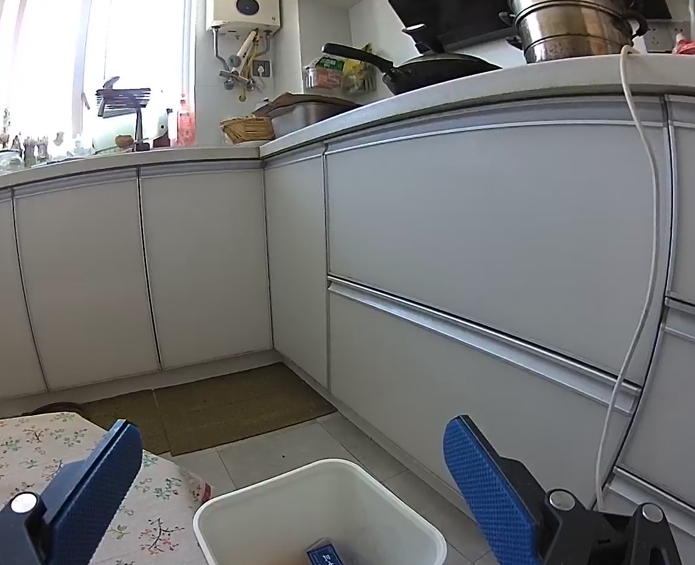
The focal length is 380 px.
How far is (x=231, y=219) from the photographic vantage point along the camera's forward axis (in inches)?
45.21

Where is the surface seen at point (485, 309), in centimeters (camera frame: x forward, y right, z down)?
(54.5, 21.1, 3.7)

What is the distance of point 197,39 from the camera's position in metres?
1.419

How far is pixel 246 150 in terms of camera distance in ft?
3.678

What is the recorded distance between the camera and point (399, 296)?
0.714 meters

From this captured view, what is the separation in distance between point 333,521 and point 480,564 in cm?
32.4

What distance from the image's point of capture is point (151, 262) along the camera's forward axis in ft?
3.365

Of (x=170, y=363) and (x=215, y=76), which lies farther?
(x=215, y=76)

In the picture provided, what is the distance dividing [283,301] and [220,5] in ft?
4.600

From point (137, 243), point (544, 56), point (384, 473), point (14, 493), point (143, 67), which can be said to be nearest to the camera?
point (14, 493)

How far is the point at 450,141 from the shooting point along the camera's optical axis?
55.2cm

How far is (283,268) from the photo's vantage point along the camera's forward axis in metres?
1.146

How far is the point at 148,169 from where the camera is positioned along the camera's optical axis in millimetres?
972

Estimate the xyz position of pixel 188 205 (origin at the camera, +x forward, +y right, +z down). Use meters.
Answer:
(1.064, -0.478, -0.245)

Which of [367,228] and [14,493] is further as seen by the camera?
[367,228]

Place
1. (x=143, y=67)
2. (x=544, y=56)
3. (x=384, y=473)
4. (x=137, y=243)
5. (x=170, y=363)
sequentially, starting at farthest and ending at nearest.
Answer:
(x=143, y=67) → (x=170, y=363) → (x=137, y=243) → (x=384, y=473) → (x=544, y=56)

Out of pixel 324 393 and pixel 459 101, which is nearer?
pixel 459 101

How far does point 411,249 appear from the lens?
67.0cm

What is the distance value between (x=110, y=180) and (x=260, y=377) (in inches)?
32.19

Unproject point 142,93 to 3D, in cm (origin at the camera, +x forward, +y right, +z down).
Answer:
(120.5, -78.0, -78.7)

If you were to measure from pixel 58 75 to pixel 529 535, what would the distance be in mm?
2046

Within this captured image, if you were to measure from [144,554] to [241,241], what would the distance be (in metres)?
1.009

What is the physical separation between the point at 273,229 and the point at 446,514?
0.944 meters
